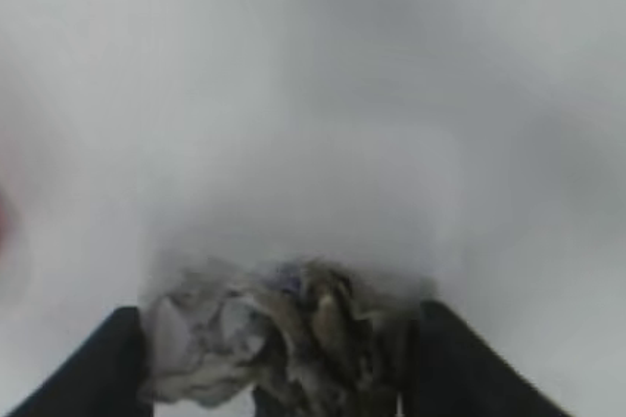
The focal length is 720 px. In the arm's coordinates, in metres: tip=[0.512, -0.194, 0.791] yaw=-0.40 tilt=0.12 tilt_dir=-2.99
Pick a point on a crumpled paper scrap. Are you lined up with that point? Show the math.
Crumpled paper scrap: pixel (279, 366)
Going straight down, the gripper lands at: (274, 326)
Error right in the image ≈ 0.002 m
Error up in the image ≈ 0.001 m
Image right, in the arm's axes = (cos(yaw), sin(yaw)) = (cos(-0.40), sin(-0.40)) = (0.921, -0.389)
Image up, in the arm's axes = (-sin(yaw), cos(yaw)) = (0.389, 0.921)
Move = error right · image right + error up · image up = 0.002 · (0.921, -0.389) + 0.001 · (0.389, 0.921) = (0.002, 0.000) m
New position = tip + move = (0.512, -0.194) + (0.002, 0.000) = (0.514, -0.194) m
Length of the move = √(0.002² + 0.000²) = 0.002 m
Lined up (within 0.02 m)? 0.002 < 0.02, so yes
